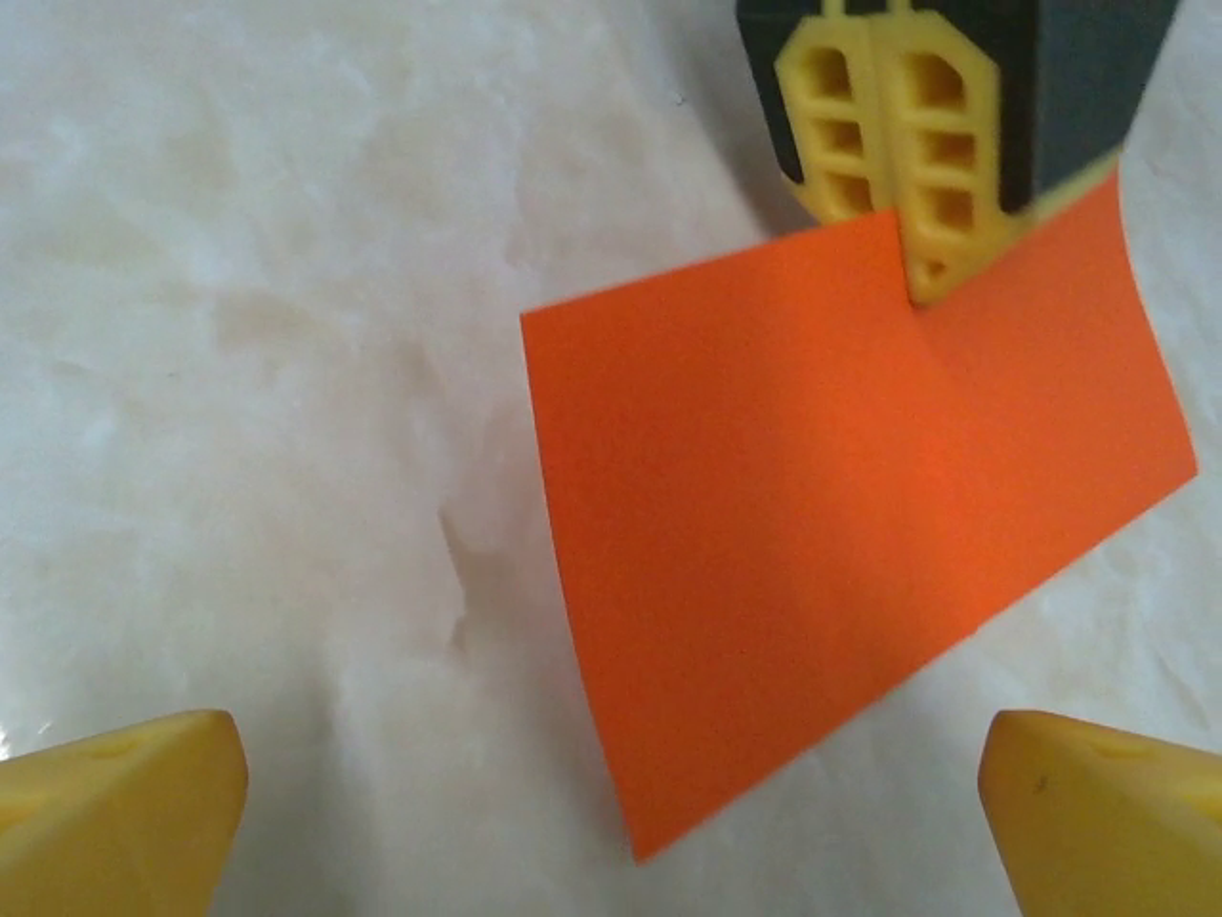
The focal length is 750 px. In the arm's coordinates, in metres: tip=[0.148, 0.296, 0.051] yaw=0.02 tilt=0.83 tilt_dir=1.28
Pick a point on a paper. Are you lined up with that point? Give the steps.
Paper: at (808, 476)
Going straight down, the gripper lands at: (536, 743)
Gap right in the picture ≈ 0.045 m
Gap up in the picture ≈ 0.046 m
Picture right, in the arm's axes = (cos(yaw), sin(yaw)) = (cos(0.02), sin(0.02)) = (1.000, 0.020)
Picture up, in the arm's axes = (-sin(yaw), cos(yaw)) = (-0.020, 1.000)
Move = gap right × picture right + gap up × picture up = 0.045 × (1.000, 0.020) + 0.046 × (-0.020, 1.000) = (0.044, 0.047) m
New position = tip + move = (0.148, 0.296) + (0.044, 0.047) = (0.192, 0.343) m
Length of the move = √(0.044² + 0.047²) = 0.064 m
Lined up (within 0.02 m)? 0.064 ≥ 0.02, so no
